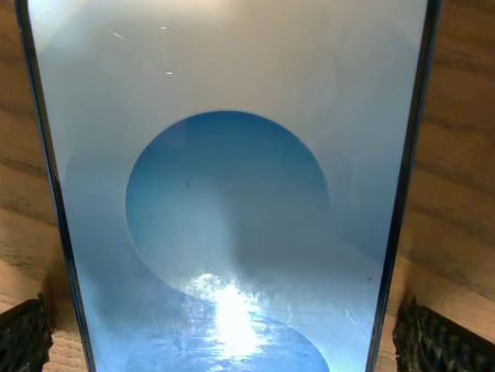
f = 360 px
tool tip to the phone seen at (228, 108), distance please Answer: around 2.2 inches
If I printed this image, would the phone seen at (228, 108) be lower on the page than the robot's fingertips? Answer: no
